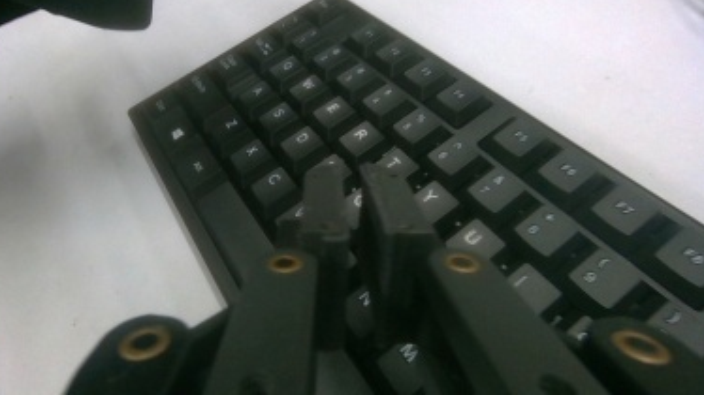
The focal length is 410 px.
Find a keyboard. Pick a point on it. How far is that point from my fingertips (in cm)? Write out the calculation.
Where the fingertips would meet: at (346, 200), depth ~ 11.2 cm
Keyboard: at (326, 93), depth ~ 17.4 cm
Forward = object depth - fingertip depth = 17.4 - 11.2 = 6.2 cm
Right of the fingertips ~ -0.3 cm
Down from the fingertips ~ -4.1 cm
Straight-line distance = sqrt(forward**2 + right**2 + down**2) = sqrt(6.2**2 + (-0.3)**2 + (-4.1)**2) = 7.4 cm
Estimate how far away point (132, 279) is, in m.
0.16
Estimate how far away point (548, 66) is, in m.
0.19
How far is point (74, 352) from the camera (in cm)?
14.9
